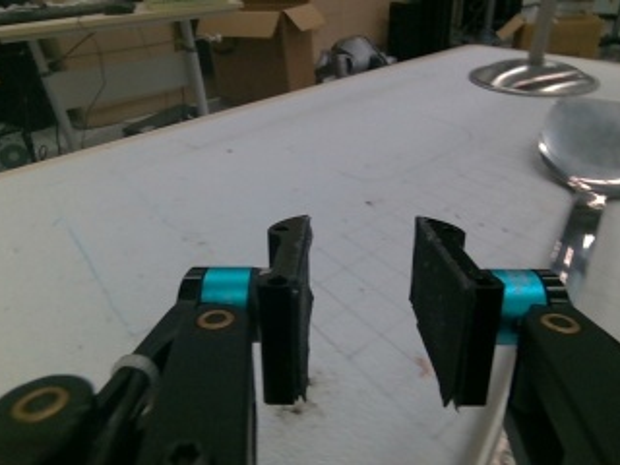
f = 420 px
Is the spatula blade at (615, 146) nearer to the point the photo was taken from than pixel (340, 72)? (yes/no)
Yes.
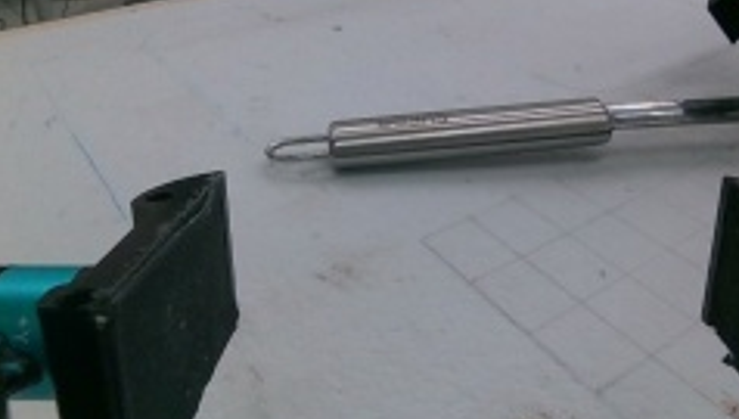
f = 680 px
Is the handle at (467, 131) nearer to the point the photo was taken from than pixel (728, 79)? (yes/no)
Yes.
